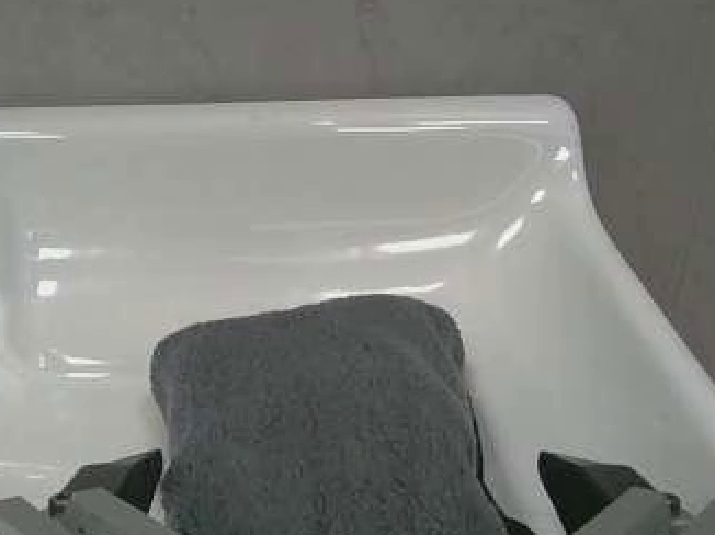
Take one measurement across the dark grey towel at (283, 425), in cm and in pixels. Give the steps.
True size ~ 8.0 cm
Endpoints: (169, 430), (471, 418)
Size in the image = sqrt((471 - 169)**2 + (430 - 418)**2) = 302 px
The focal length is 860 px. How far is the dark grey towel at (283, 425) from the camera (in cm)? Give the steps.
Distance from the camera = focal length * true size / size in the image = 860 * 8.0 / 302 = 22.8 cm
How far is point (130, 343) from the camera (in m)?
0.311
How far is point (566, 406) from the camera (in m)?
0.261
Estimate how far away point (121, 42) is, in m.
0.332
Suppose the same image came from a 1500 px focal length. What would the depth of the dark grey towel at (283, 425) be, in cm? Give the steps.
Distance from the camera = focal length * true size / size in the image = 1500 * 8.0 / 302 = 39.7 cm
